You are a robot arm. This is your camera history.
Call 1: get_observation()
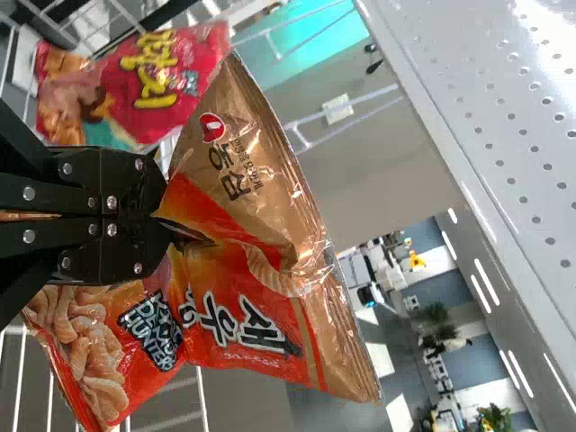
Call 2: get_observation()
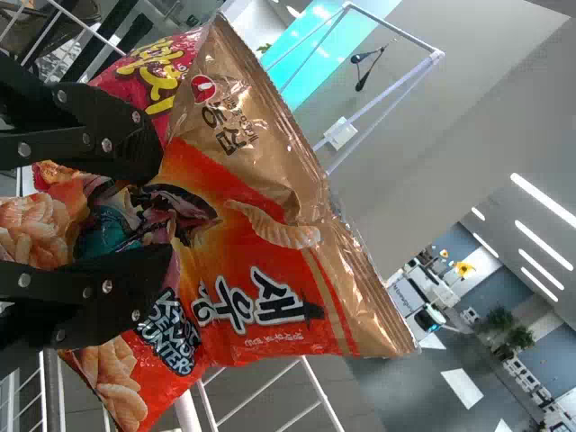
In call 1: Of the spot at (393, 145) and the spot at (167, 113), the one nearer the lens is the spot at (167, 113).
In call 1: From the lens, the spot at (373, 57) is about 1.59 meters away.
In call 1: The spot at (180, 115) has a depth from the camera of 0.34 meters.
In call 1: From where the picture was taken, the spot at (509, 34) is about 0.29 meters away.
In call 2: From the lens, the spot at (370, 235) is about 1.52 meters away.
